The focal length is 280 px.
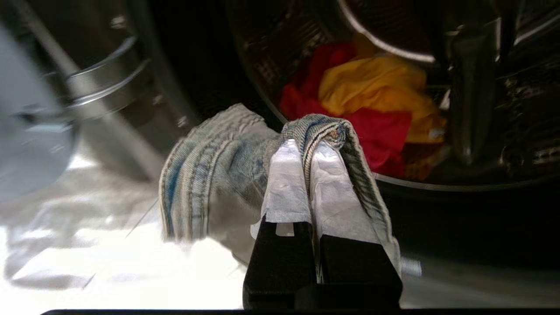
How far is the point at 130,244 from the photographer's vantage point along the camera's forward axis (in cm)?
65.9

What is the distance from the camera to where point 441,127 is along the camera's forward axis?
50.6 cm

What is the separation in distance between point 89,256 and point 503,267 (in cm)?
76.2

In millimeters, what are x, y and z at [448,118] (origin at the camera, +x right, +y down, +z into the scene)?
(309, -72, 520)

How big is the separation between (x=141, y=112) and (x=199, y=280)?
461mm

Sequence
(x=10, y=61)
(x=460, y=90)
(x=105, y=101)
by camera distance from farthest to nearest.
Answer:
(x=460, y=90)
(x=105, y=101)
(x=10, y=61)

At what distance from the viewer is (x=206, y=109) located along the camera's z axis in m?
0.300

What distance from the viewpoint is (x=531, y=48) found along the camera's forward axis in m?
0.518

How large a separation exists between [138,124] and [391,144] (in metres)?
0.336

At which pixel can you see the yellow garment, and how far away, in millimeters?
(372, 83), 411 millimeters

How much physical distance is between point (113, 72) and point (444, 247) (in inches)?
14.70

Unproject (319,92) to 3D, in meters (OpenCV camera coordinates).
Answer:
(0.062, -0.108, 0.471)

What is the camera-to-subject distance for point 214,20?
293 mm

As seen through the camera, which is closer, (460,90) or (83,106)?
(83,106)

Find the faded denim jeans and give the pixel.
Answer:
(205, 175)

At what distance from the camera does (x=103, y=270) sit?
0.628 metres

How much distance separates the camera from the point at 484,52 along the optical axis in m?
0.552

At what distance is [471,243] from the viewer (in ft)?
0.952

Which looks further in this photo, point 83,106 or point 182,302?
point 182,302
